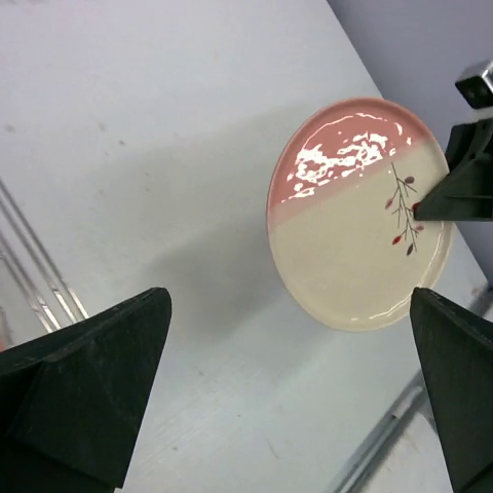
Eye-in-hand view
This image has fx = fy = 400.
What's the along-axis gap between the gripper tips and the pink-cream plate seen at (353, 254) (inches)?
5.3 in
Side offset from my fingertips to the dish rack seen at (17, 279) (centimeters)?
26.4 cm left
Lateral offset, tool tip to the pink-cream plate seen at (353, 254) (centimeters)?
4.8 cm right
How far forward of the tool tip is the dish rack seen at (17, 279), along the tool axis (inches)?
5.3 in
